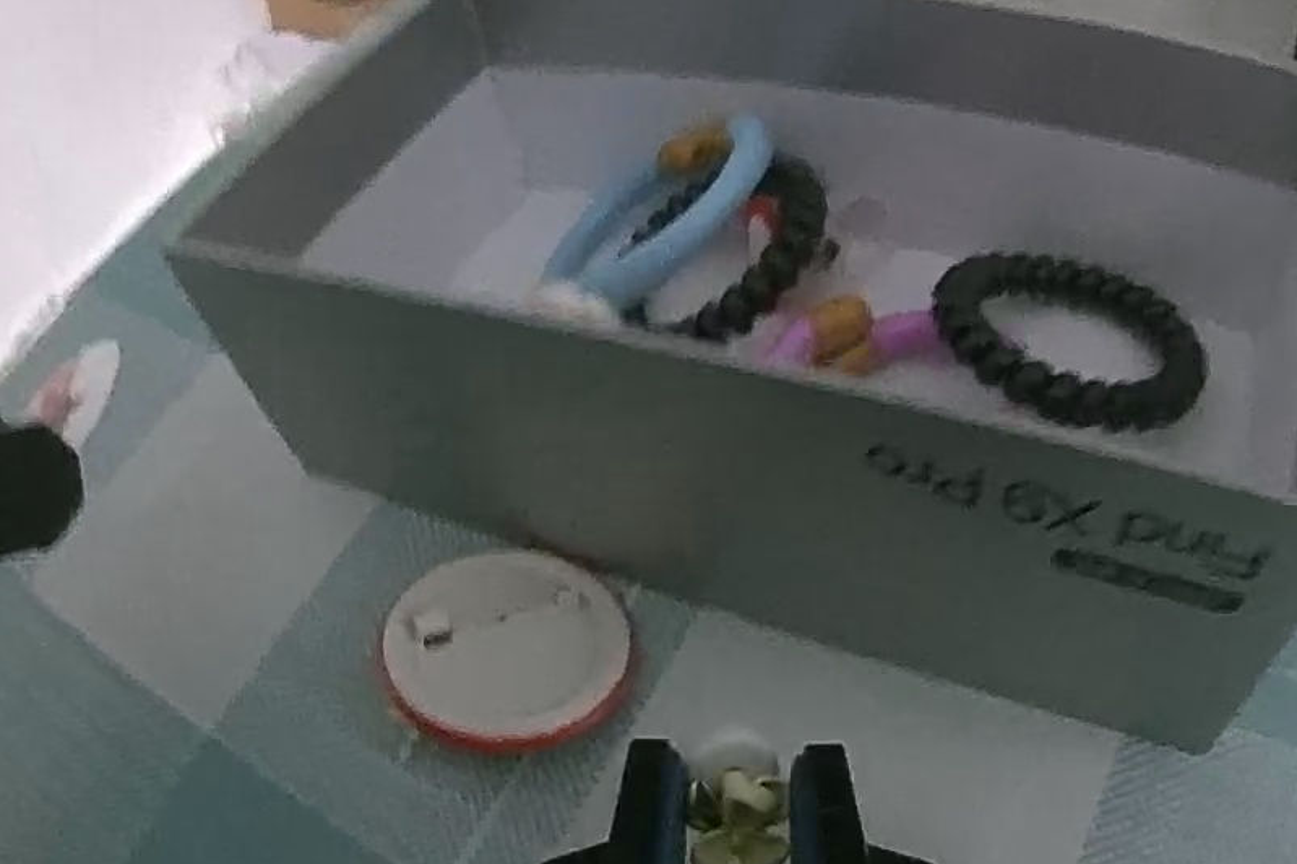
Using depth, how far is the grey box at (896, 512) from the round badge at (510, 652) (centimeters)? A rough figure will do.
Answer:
7
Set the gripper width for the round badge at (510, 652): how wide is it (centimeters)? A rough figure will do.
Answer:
4
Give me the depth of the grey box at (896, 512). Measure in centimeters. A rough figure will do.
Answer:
12
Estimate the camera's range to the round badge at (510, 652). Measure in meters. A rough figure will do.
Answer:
0.16
